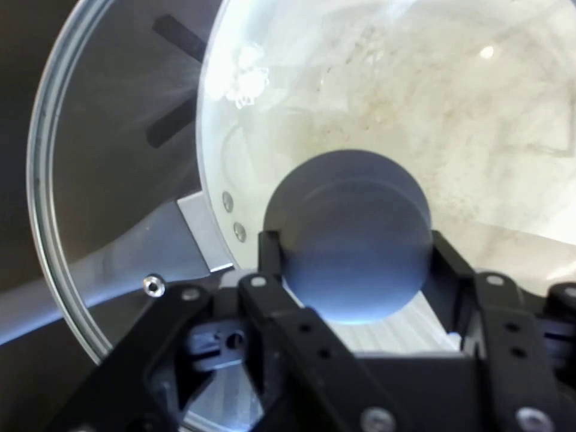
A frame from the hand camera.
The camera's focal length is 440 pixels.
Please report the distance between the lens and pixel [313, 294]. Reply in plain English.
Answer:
The distance from the camera to pixel [313, 294] is 6.0 inches.
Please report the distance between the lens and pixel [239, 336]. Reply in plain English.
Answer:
The distance from the camera to pixel [239, 336] is 4.6 inches.
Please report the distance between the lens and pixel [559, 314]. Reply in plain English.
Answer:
The distance from the camera to pixel [559, 314] is 4.7 inches.
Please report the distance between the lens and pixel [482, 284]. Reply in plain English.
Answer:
The distance from the camera to pixel [482, 284] is 5.0 inches.
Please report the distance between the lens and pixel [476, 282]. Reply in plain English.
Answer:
The distance from the camera to pixel [476, 282] is 5.0 inches.
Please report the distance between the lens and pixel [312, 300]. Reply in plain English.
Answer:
The distance from the camera to pixel [312, 300] is 6.0 inches.
